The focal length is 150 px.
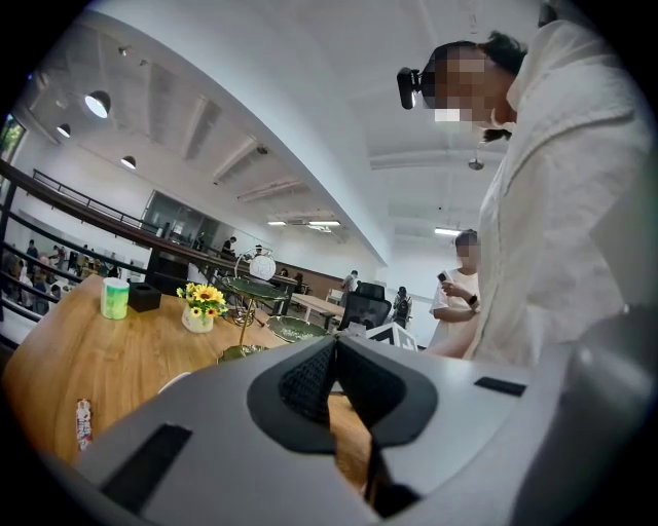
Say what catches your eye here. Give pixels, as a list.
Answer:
- candy bar (84,423)

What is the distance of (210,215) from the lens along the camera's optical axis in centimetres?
454.6

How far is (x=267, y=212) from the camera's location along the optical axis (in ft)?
19.81

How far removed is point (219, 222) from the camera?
498.6 centimetres

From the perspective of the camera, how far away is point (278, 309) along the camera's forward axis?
5.559ft

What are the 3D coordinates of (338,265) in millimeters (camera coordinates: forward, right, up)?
(5321, 273, -118)

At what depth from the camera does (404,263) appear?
14.393ft

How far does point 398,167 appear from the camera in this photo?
240.1cm

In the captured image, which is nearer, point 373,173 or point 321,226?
point 373,173

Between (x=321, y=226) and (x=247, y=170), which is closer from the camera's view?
(x=247, y=170)

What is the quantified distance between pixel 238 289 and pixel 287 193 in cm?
496.8

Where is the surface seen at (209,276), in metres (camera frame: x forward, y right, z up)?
(3.401, -3.129, -0.380)

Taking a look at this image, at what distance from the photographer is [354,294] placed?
1772 mm

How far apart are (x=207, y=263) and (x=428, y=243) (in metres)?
5.04

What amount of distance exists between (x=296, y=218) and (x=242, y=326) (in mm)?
5352

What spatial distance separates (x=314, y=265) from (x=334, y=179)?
4.04 metres

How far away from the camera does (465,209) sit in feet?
8.83
